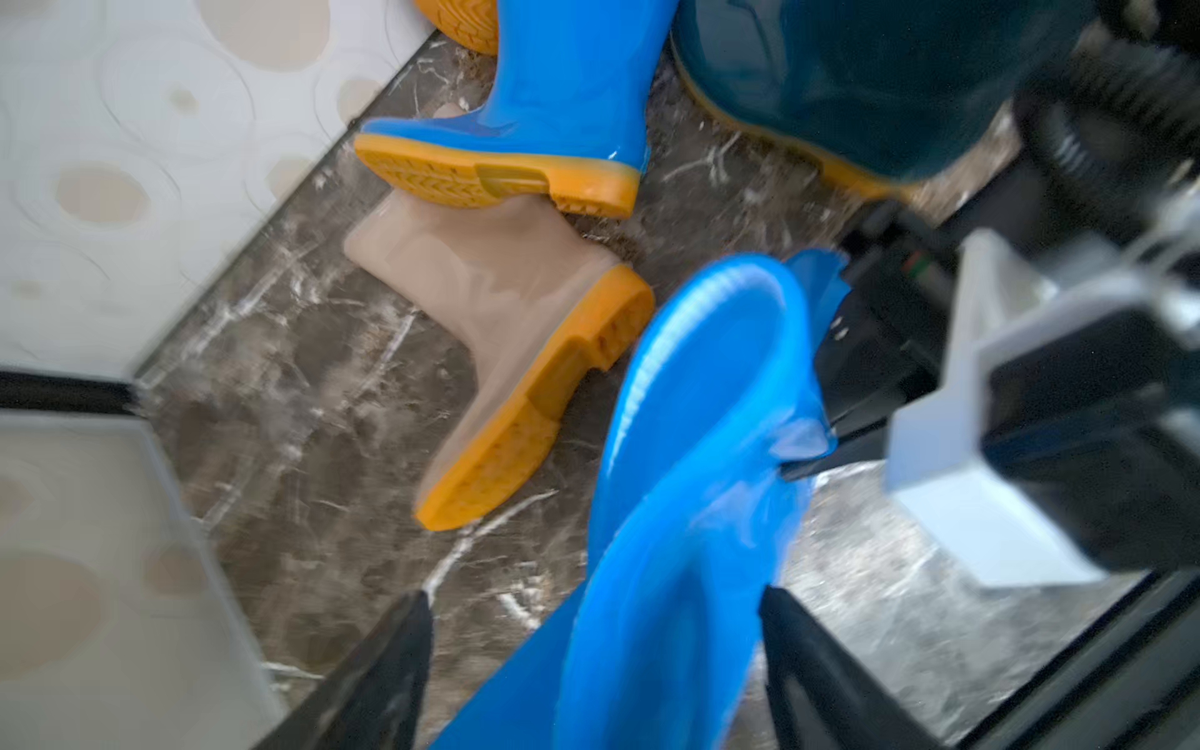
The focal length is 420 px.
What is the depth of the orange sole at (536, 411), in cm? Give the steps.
Physical size ≈ 22.7 cm
Edges: (445, 529), (641, 278)
Apparent size = √((641 − 445)² + (529 − 278)²) = 318 px
Depth = focal length × physical size ÷ apparent size = 420 × 22.7 ÷ 318 = 30.0 cm
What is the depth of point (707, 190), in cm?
35.5
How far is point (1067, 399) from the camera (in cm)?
6.9
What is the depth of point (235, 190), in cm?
45.2
